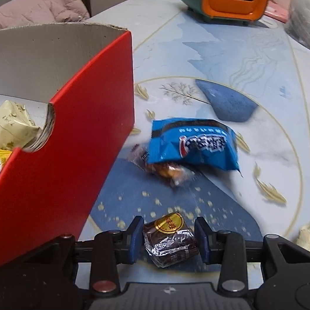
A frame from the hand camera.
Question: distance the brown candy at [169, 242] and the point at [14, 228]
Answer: about 9.4 cm

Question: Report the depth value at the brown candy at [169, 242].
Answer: about 13.4 cm

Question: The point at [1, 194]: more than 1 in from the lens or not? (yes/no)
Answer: yes

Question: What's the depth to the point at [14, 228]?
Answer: about 8.5 cm

